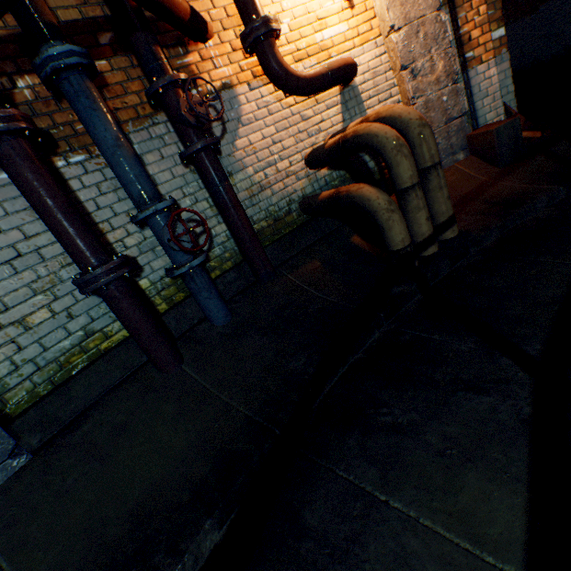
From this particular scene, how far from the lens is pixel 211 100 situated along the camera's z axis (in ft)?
7.72

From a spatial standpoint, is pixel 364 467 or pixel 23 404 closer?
pixel 364 467

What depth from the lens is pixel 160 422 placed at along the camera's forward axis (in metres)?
2.03

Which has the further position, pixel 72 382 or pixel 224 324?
pixel 224 324

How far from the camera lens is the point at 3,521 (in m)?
1.64

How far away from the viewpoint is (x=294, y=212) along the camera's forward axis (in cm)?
343

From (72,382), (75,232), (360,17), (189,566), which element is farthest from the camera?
(360,17)

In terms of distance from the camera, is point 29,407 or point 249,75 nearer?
point 29,407

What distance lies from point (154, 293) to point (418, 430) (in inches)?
90.1

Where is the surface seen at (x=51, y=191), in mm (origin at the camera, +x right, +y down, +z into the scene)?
(-1487, -595, 1874)

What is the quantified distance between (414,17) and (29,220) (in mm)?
4226

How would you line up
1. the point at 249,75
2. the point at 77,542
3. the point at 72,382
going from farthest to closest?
the point at 249,75 > the point at 72,382 > the point at 77,542

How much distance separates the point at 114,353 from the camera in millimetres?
2347

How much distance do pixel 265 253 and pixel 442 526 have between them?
2.35 m

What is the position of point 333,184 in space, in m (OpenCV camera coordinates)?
(0.58, -1.24, 3.58)

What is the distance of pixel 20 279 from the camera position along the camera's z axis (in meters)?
2.07

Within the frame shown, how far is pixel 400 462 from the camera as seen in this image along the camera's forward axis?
1333mm

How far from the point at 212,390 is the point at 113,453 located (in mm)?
702

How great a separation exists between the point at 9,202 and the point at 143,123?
3.93ft

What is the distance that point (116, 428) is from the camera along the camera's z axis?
2.04 m

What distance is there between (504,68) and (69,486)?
6008 millimetres

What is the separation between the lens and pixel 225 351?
2.46 meters

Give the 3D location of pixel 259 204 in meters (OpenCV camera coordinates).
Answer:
(-0.28, -0.88, 3.21)
